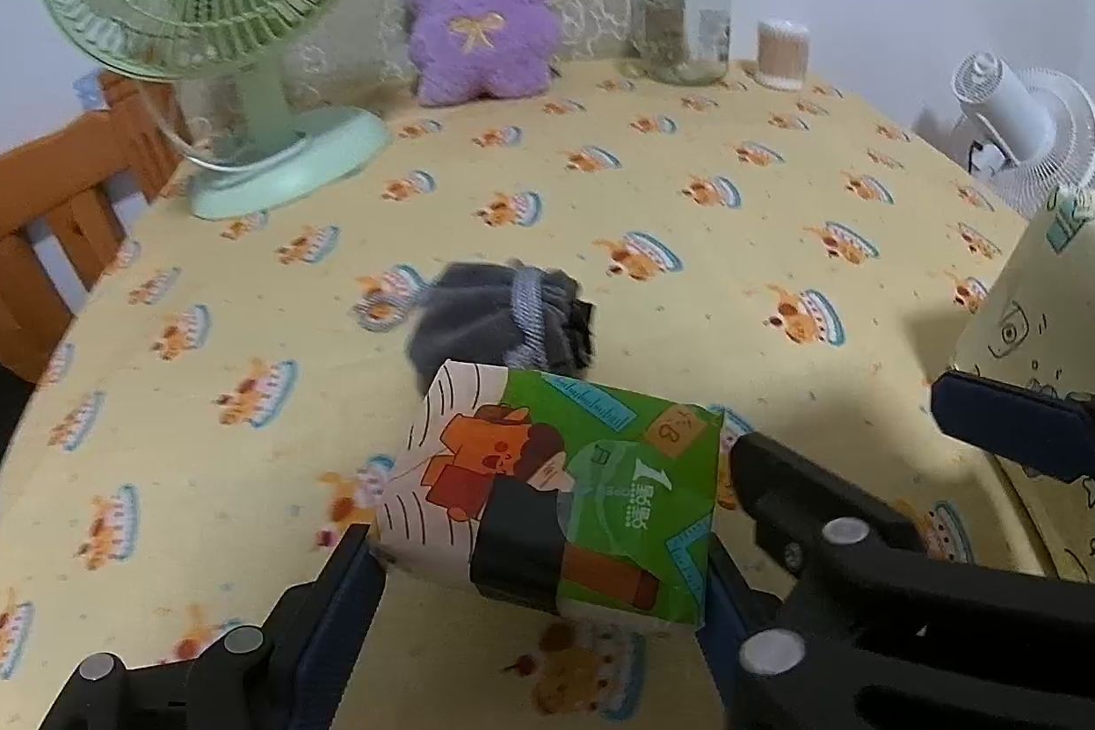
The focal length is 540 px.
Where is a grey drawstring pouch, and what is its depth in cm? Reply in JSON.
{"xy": [486, 313], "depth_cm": 17.0}
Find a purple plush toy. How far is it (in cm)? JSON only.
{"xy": [486, 31], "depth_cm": 38.1}
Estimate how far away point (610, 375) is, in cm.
19.5
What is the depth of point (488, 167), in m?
0.327
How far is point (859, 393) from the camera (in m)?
0.178
